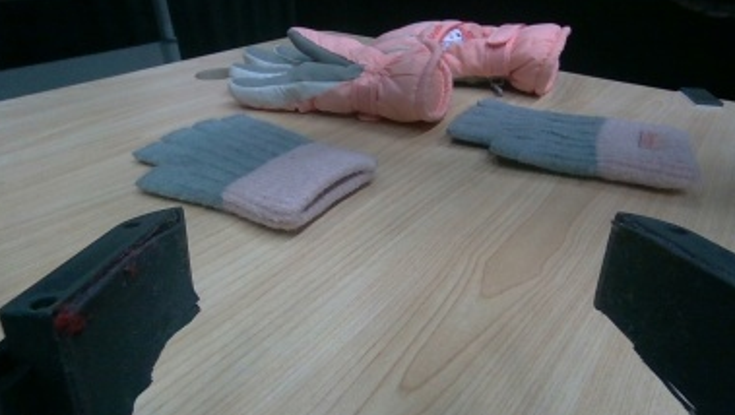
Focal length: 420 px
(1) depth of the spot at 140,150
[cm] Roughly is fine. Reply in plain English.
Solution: The camera is separated from the spot at 140,150 by 29 cm.
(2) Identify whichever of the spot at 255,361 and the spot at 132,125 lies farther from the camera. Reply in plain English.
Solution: When the spot at 255,361 and the spot at 132,125 are compared by camera distance, the farther is the spot at 132,125.
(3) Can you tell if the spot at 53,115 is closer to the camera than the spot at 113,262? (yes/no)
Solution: No.
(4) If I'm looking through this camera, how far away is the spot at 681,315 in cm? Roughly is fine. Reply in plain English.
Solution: The spot at 681,315 is at a depth of 7 cm.
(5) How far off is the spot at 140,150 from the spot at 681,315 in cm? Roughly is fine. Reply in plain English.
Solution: The vector from the spot at 681,315 to the spot at 140,150 has a length of 31 cm.
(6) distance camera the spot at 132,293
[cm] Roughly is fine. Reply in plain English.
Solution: From the lens, the spot at 132,293 is about 7 cm away.
